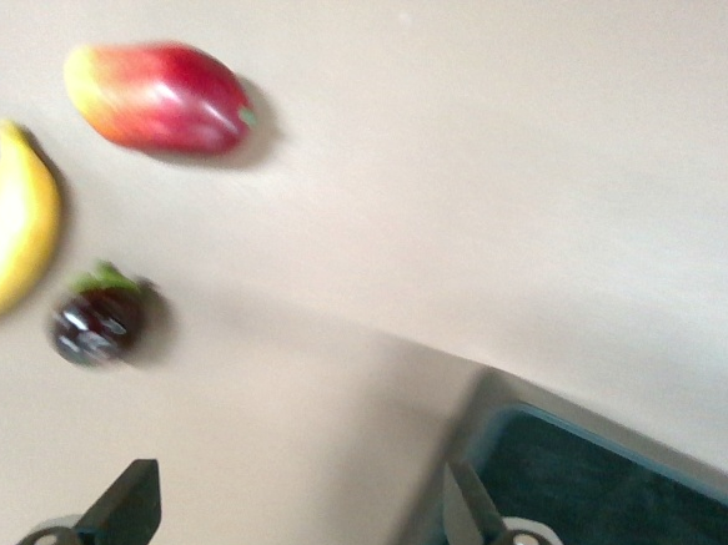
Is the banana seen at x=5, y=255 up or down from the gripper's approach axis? up
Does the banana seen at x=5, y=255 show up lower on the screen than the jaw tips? no
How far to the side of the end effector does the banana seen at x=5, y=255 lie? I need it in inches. left 8.5
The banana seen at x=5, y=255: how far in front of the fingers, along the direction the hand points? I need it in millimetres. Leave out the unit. 175
